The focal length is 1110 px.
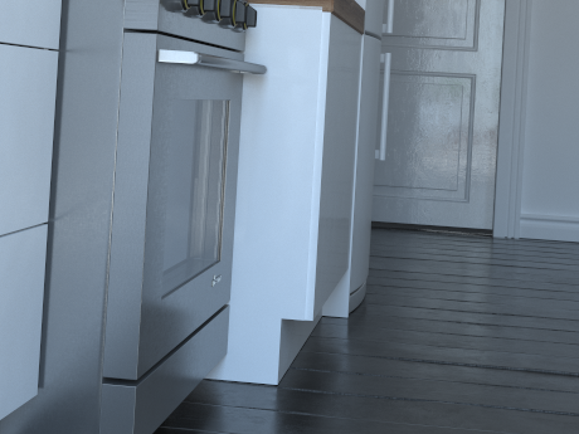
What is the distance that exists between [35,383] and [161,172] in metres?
0.37

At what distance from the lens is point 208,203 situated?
2.16 m

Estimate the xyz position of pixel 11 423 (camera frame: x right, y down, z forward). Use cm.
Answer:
(-43, 32, 178)

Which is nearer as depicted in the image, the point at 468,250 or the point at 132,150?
the point at 132,150

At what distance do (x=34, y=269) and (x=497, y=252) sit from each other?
3331mm

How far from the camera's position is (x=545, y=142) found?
527cm

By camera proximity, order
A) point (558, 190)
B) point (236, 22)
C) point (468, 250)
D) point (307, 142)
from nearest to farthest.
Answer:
point (236, 22) → point (307, 142) → point (468, 250) → point (558, 190)

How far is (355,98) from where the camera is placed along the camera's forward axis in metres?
3.05

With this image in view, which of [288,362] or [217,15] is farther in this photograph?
[288,362]

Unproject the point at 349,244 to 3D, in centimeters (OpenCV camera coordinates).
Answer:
(17, 8, 315)

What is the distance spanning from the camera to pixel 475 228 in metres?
5.41

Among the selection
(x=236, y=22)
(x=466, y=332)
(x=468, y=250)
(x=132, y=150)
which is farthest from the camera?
(x=468, y=250)

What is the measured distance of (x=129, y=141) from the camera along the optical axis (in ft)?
5.61

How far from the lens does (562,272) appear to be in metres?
4.30

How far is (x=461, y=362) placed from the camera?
2722mm

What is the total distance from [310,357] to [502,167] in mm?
2810

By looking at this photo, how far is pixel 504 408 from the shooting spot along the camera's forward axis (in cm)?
236

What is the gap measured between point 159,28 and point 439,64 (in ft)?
12.5

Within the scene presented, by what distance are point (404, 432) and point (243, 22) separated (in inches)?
33.2

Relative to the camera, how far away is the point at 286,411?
226cm

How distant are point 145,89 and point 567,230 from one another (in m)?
3.90

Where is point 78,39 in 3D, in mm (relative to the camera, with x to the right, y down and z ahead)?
(-327, -275, 1707)
